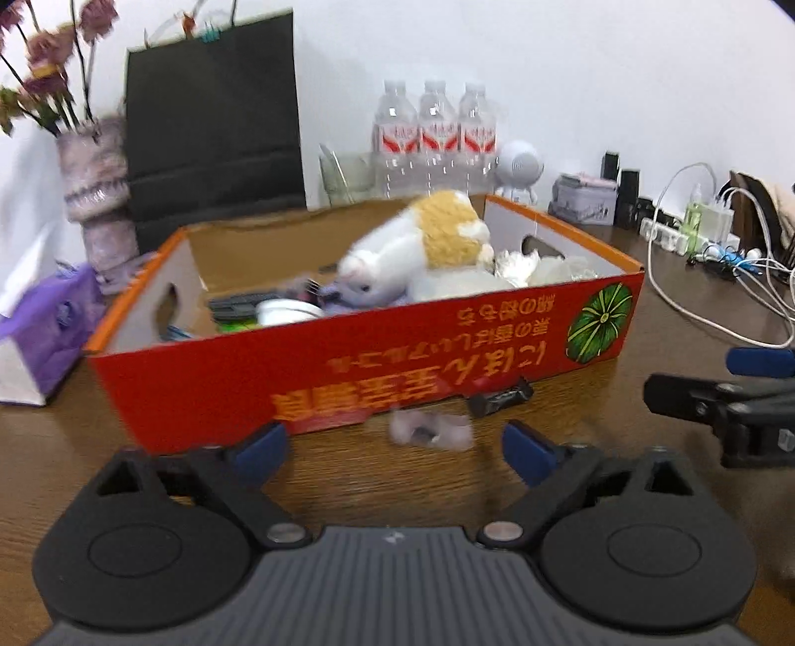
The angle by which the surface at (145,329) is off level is 87 deg.
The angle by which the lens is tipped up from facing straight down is 59 deg.
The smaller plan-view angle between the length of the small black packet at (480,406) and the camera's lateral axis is 11 deg.
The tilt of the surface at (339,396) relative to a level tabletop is 87 deg.
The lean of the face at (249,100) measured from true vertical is 5 deg.
